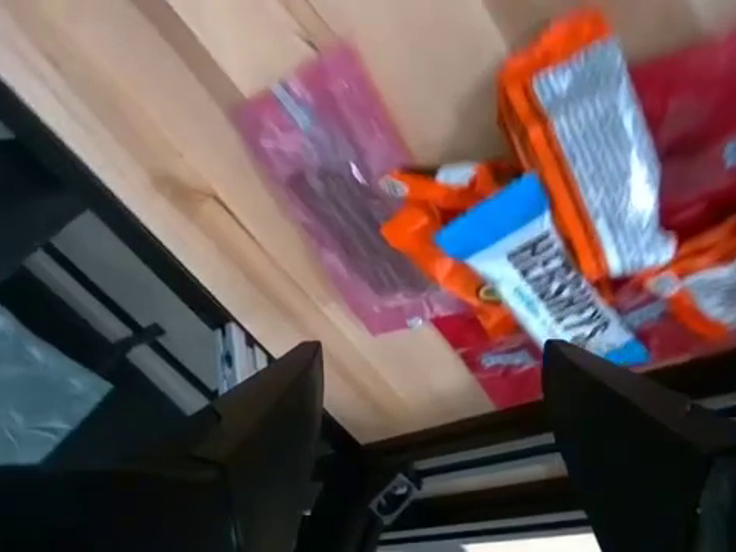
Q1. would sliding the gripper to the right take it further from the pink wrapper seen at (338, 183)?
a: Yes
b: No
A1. a

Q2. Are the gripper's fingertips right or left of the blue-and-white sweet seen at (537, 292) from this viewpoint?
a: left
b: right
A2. a

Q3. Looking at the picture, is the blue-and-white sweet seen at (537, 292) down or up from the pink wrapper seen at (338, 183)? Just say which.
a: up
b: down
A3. b

